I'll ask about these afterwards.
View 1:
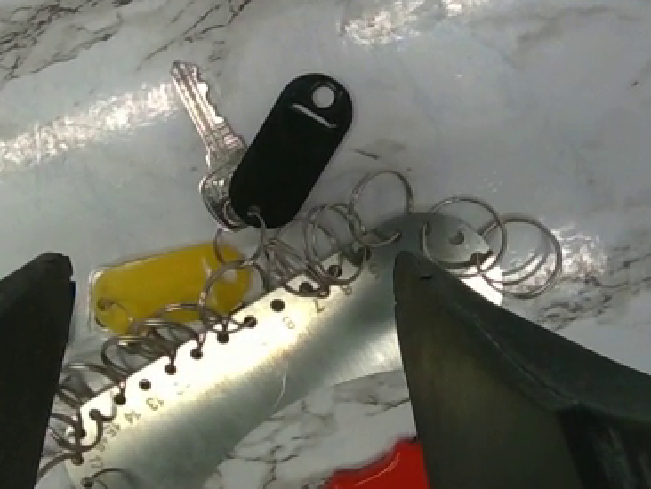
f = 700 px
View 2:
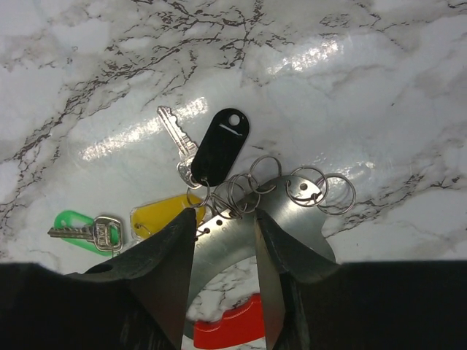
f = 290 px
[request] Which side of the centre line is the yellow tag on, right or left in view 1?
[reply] left
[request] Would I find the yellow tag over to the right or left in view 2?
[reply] left
